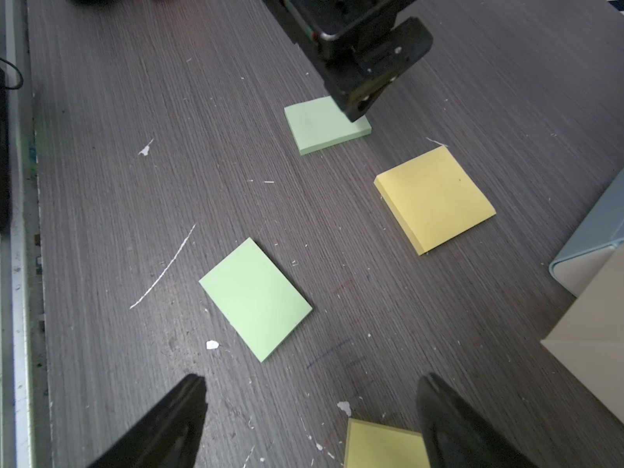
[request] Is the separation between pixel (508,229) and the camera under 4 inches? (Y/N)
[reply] N.
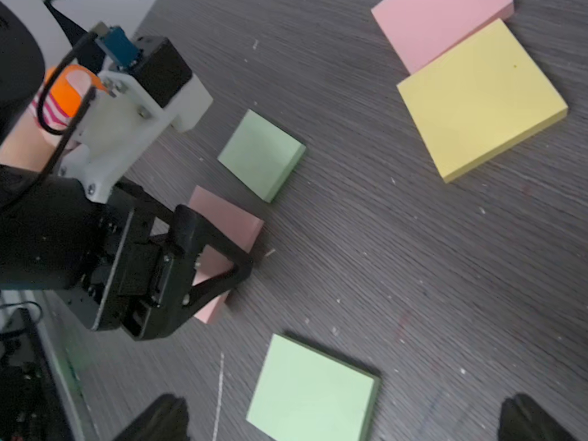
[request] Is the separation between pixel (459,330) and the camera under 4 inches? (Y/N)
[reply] N.
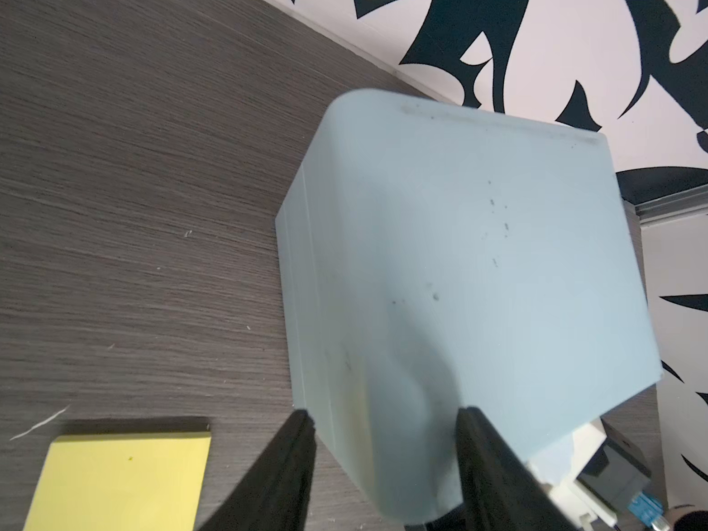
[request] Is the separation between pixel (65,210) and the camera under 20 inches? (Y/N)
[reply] Y.
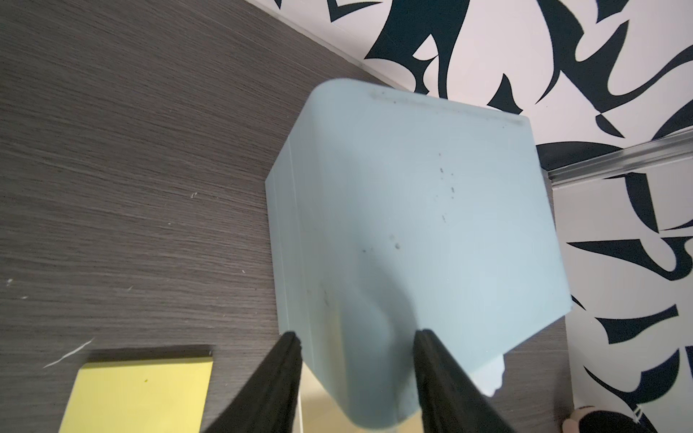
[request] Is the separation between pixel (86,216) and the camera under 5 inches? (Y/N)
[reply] N.
